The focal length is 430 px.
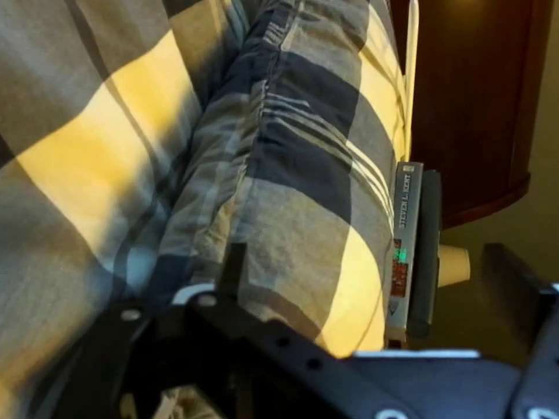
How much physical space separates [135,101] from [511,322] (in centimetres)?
22.0

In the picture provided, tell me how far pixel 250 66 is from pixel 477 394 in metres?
0.31

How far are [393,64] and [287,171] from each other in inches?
10.79

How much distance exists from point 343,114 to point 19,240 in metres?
0.25

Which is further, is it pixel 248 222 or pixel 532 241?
pixel 532 241

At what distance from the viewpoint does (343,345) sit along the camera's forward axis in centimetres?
25.9

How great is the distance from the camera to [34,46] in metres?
0.18

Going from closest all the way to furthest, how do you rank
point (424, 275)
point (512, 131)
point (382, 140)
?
point (382, 140) < point (424, 275) < point (512, 131)

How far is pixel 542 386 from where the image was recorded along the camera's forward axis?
0.08 meters

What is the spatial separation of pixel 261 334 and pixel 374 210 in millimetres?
237

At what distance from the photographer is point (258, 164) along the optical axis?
0.26 metres

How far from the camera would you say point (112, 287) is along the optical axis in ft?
0.71

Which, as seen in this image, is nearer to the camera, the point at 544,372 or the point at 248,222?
the point at 544,372

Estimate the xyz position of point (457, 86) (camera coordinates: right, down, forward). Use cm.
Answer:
(52.3, -36.3, 125.8)

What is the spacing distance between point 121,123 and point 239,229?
9.0cm

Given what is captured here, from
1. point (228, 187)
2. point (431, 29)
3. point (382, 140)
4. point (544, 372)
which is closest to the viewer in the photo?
point (544, 372)

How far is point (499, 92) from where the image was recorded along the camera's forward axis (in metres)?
1.27

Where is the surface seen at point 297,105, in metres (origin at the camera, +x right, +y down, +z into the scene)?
(0.014, -0.078, 0.317)

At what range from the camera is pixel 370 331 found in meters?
0.30

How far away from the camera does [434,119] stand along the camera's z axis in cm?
131.8

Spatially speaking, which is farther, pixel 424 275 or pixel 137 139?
pixel 424 275

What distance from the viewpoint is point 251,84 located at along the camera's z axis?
1.075 feet

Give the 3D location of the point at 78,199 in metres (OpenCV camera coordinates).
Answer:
(-0.095, -0.005, 0.203)
